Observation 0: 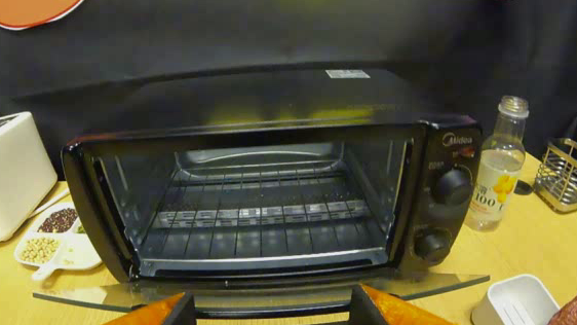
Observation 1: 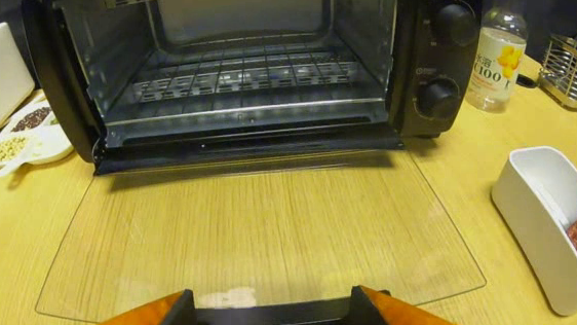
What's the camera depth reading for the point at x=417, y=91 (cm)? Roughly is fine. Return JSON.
{"answer_cm": 23}
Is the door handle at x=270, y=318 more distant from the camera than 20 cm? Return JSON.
{"answer": false}
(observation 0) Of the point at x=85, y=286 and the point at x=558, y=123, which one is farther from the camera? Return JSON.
{"answer": "point at x=558, y=123"}
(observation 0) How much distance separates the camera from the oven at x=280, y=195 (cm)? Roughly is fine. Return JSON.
{"answer_cm": 39}
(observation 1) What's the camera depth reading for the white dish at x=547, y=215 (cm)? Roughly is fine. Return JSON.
{"answer_cm": 15}
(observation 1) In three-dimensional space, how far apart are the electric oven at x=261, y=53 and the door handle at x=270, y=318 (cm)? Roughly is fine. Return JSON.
{"answer_cm": 33}
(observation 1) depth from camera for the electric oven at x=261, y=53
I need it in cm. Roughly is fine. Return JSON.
{"answer_cm": 38}
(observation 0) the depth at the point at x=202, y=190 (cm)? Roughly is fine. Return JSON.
{"answer_cm": 40}
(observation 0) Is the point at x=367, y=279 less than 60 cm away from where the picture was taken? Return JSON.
{"answer": true}
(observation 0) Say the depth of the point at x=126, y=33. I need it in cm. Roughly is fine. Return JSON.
{"answer_cm": 47}
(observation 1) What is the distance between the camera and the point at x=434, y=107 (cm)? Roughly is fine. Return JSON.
{"answer_cm": 23}
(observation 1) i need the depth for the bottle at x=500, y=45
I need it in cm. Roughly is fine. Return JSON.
{"answer_cm": 27}
